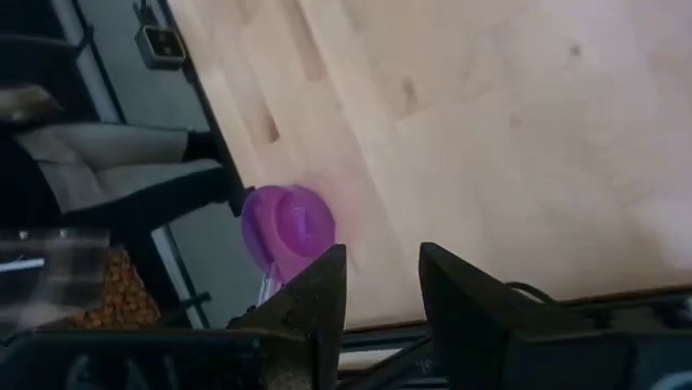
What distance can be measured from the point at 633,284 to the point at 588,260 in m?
0.033

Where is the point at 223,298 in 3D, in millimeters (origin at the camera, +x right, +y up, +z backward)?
(-596, -485, -1664)

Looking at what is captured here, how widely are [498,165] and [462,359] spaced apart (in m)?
0.258

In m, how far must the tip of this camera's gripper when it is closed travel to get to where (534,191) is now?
0.235

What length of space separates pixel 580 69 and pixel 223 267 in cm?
160.7

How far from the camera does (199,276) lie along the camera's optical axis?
5.640ft

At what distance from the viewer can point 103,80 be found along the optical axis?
1.743m

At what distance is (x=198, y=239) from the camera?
5.457 ft

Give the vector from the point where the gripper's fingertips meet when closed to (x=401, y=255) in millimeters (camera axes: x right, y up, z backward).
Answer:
(47, -43, -261)

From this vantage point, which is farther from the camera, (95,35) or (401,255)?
(95,35)

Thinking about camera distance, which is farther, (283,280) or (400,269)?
(283,280)

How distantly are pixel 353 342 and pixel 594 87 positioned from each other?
0.349 m

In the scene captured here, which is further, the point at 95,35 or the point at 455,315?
the point at 95,35

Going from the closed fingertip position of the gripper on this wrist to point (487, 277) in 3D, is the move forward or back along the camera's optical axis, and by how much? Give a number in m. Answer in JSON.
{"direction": "back", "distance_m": 0.030}

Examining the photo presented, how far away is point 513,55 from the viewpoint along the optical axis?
279 mm

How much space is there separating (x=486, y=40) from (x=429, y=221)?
0.550ft

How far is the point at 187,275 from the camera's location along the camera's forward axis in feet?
5.781

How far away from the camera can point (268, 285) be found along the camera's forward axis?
0.466 metres

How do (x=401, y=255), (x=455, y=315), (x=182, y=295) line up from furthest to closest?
(x=182, y=295) → (x=401, y=255) → (x=455, y=315)

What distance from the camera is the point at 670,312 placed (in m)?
0.242

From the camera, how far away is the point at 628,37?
0.240 m

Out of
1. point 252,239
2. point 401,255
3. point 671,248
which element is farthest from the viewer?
point 252,239

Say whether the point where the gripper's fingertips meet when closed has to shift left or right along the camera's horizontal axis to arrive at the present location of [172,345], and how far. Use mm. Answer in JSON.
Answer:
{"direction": "left", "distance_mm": 28}

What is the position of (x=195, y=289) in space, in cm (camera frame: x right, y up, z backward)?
(-77.4, -47.0, -176.1)

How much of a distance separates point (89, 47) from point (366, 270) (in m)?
2.056

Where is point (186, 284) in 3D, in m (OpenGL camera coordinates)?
(-0.804, -0.435, -1.731)

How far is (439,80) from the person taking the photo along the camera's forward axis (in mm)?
312
